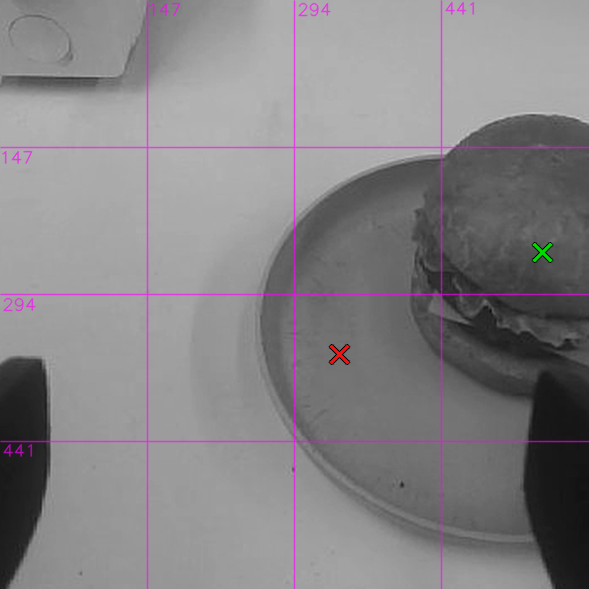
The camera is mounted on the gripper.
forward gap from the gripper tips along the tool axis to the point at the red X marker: 23.8 centimetres.
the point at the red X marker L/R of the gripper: Right.
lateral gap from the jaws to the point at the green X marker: Right by 10.0 centimetres.
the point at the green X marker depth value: 32.7 centimetres.
